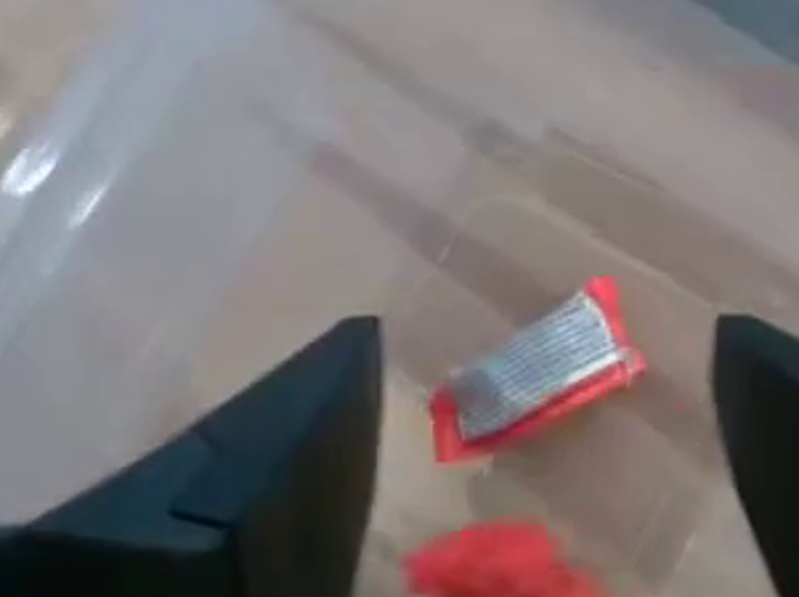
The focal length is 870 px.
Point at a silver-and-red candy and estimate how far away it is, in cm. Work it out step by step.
Position in the image: (537, 370)
Edges: (430, 424), (623, 324)
Size in the image = sqrt((623 - 430)^2 + (424 - 324)^2) = 217 px
Actual size ≈ 7.7 cm
Depth = focal length * actual size / size in the image = 870 * 7.7 / 217 = 30.9 cm
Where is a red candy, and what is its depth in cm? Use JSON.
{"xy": [503, 587], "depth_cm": 28.5}
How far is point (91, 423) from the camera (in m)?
0.325
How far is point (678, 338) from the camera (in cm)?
30.5
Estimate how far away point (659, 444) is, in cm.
29.6
